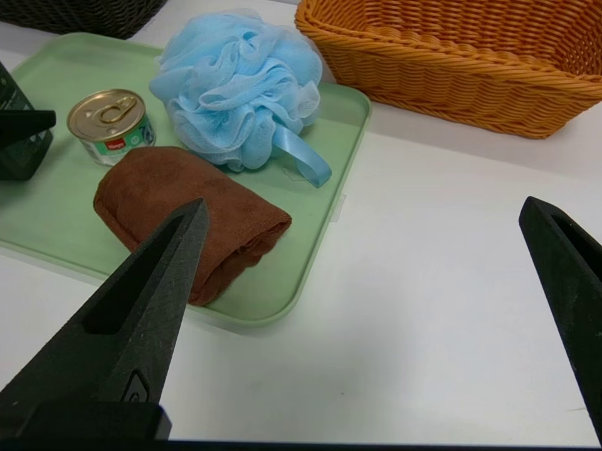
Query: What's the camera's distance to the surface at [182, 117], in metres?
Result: 0.311
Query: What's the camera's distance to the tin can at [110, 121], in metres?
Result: 0.358
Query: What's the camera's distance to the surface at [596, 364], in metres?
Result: 0.075
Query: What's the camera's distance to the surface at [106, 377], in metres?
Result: 0.064
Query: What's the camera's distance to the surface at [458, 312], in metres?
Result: 0.284
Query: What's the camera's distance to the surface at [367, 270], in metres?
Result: 0.308
